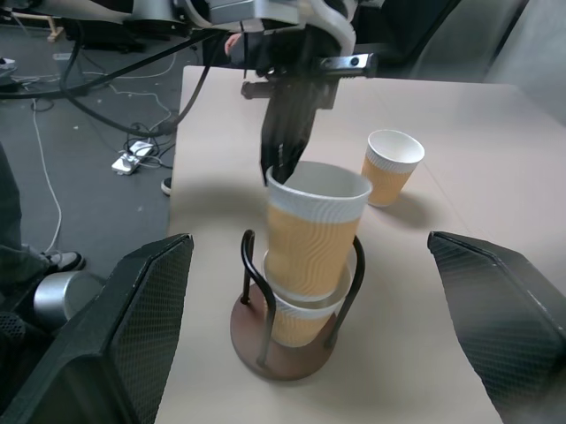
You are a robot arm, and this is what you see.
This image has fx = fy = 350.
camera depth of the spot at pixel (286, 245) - 23 cm
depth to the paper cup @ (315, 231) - 22 cm
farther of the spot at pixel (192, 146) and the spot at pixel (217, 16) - The spot at pixel (192, 146)
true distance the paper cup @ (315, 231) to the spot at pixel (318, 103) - 9 cm
